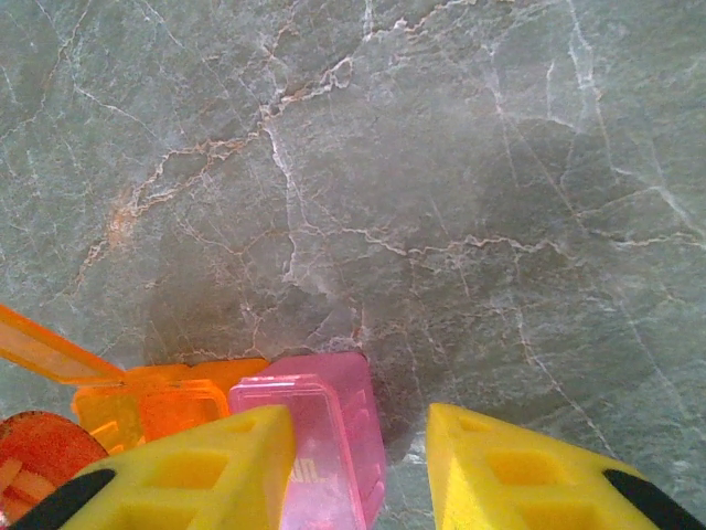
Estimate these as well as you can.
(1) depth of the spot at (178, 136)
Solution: 0.121m
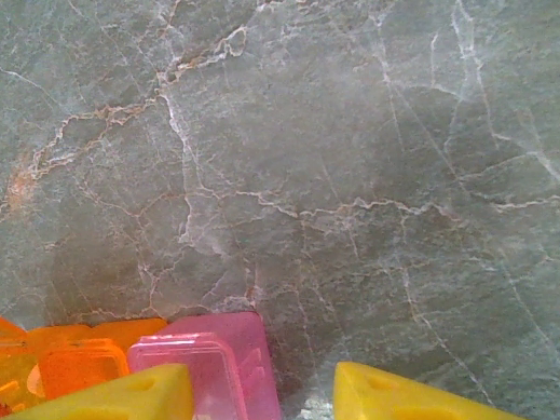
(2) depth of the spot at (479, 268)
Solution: 0.091m
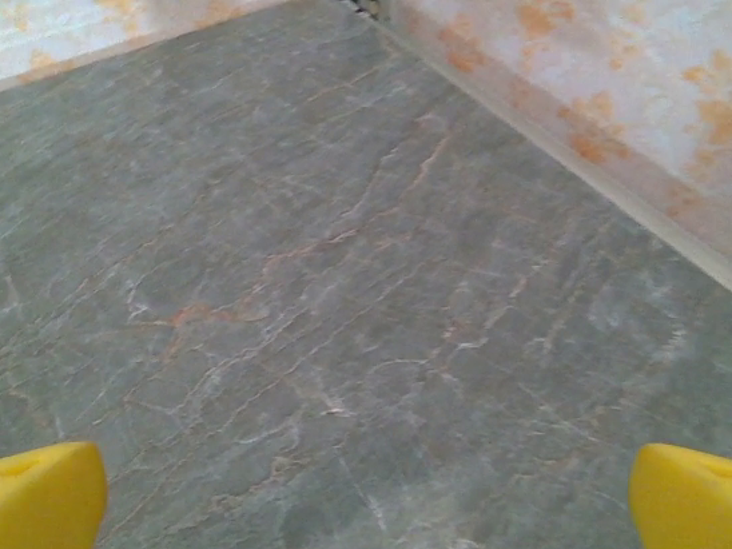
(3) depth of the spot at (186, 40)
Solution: 0.396m
